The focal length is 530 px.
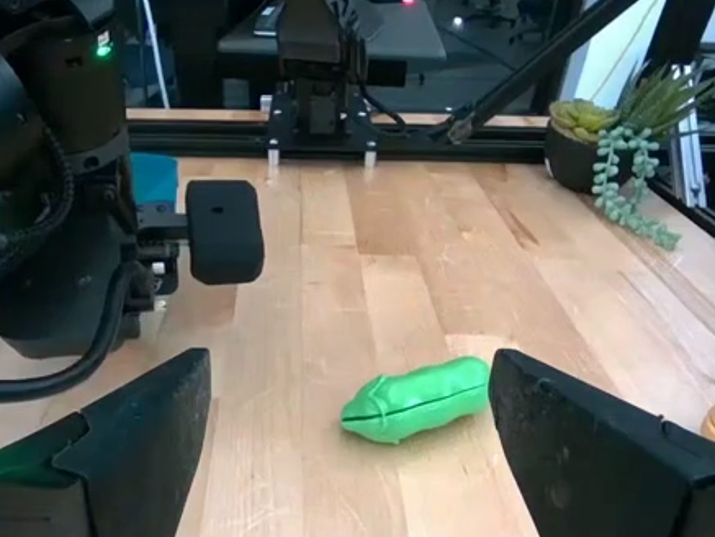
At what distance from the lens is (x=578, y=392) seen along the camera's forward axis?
87mm

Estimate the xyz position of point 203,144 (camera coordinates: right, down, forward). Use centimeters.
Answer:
(-17.2, -13.7, 57.8)

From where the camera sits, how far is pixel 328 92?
571 millimetres

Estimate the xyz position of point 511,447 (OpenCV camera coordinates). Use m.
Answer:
(0.028, 0.033, 0.099)

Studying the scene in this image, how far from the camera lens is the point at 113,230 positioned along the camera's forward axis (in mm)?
212

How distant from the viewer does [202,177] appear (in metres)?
0.533

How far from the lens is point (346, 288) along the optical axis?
0.390 meters

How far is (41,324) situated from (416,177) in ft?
1.448

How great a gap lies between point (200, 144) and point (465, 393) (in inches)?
16.82

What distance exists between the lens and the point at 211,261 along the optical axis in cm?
25.2

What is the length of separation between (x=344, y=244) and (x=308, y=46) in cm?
21.5

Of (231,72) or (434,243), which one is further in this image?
(231,72)

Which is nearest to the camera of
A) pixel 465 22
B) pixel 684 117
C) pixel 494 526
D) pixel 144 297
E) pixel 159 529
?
pixel 159 529

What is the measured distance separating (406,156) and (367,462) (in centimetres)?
41.1

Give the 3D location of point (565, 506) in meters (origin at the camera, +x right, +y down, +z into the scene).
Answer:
(0.032, 0.037, 0.084)

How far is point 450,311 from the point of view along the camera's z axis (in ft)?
1.237

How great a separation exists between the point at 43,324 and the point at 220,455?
4.52 inches

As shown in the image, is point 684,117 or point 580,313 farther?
point 684,117

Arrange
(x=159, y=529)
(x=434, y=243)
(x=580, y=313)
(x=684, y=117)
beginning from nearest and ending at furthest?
1. (x=159, y=529)
2. (x=580, y=313)
3. (x=434, y=243)
4. (x=684, y=117)

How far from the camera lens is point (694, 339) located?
374 mm

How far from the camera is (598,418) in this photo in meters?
0.077

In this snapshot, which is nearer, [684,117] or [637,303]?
[637,303]

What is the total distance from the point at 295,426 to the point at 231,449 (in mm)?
36
